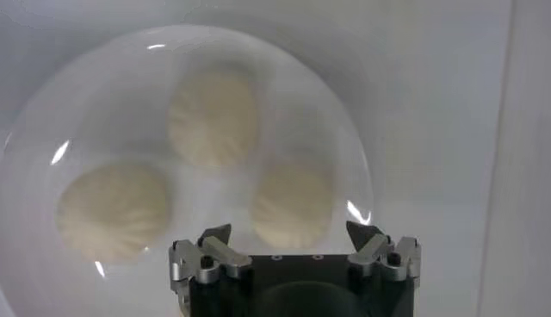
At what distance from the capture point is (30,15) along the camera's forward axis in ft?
0.763

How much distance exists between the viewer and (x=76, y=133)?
0.759 feet

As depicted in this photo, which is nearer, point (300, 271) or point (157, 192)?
point (300, 271)

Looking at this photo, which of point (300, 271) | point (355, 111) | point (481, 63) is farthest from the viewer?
point (481, 63)

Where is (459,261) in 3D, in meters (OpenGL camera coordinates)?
(0.207, -0.111, -0.320)

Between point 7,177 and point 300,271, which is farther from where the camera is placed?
point 7,177

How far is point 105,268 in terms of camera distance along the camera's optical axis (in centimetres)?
24.8

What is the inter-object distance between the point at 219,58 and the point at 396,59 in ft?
0.601

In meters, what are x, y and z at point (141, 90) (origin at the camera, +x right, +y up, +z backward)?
(-0.116, 0.062, -0.241)

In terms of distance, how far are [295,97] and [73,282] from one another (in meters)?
0.252

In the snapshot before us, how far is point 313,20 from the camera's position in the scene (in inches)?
10.95

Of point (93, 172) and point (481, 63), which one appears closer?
point (93, 172)

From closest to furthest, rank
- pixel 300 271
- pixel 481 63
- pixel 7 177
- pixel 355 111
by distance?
pixel 300 271, pixel 7 177, pixel 355 111, pixel 481 63

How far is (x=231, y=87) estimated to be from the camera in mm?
255

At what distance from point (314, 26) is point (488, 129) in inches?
9.05

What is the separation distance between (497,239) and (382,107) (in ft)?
0.682

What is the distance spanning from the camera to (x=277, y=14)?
27.1cm

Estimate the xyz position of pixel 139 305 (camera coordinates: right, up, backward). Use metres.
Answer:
(-0.125, -0.128, -0.254)

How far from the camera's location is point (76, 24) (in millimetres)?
239

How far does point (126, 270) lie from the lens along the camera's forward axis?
0.251 meters

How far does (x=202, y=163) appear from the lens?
0.259m

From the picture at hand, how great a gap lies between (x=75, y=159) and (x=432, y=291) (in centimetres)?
38.1

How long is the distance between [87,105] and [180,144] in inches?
3.10
